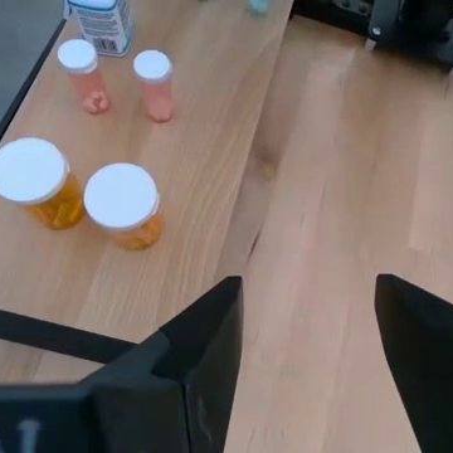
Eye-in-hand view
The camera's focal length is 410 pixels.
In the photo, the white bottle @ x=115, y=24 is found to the left of the gripper.
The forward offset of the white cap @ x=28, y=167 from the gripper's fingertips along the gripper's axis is 14.9 centimeters.
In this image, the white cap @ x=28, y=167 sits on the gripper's left.
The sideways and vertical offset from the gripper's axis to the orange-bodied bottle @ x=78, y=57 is 15.9 centimeters to the left and 6.5 centimeters up.
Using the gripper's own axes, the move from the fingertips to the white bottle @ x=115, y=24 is 14.9 centimeters to the left, 9.1 centimeters up and 27.8 centimeters forward.
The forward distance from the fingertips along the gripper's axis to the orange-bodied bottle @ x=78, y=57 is 22.4 centimeters.
